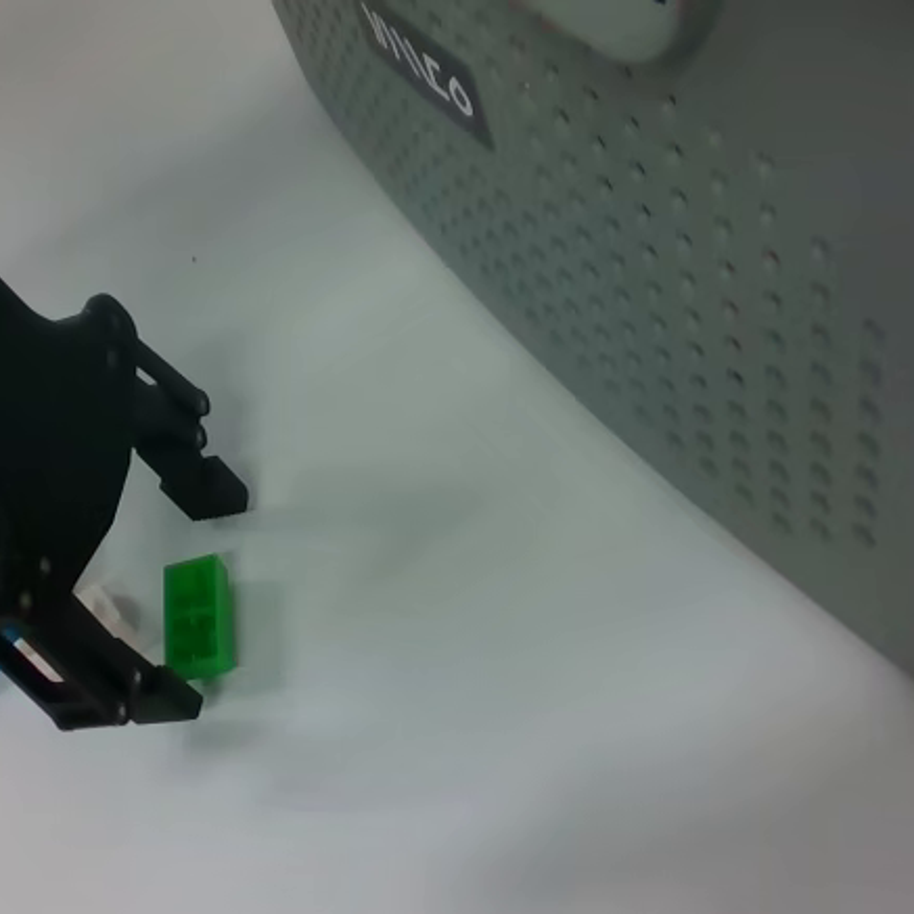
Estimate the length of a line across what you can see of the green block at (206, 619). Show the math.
Physical size ≈ 1.9 cm
Endpoints: (164, 619), (235, 619)
Size in the image = 235 - 164 = 71 px
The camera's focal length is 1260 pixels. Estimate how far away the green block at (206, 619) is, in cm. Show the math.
Depth = focal length * physical size / size in the image = 1260 * 1.9 / 71 = 33.7 cm
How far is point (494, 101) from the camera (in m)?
0.250
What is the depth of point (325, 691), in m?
0.322
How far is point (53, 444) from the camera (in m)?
0.264
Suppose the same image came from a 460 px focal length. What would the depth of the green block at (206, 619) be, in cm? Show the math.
Depth = focal length * physical size / size in the image = 460 * 1.9 / 71 = 12.3 cm
